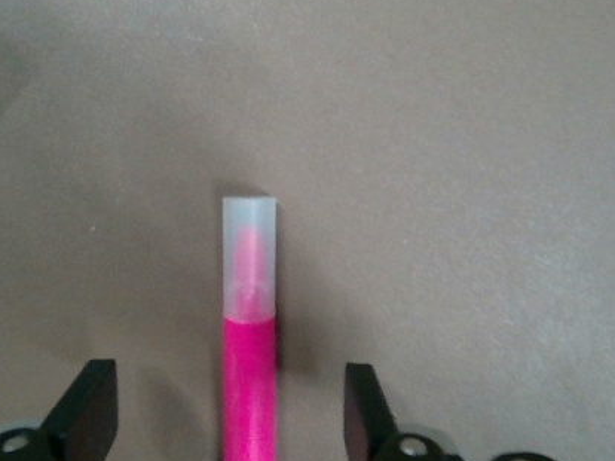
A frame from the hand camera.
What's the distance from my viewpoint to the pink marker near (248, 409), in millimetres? 165
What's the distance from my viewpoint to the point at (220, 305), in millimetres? 171
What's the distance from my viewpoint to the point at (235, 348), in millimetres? 164
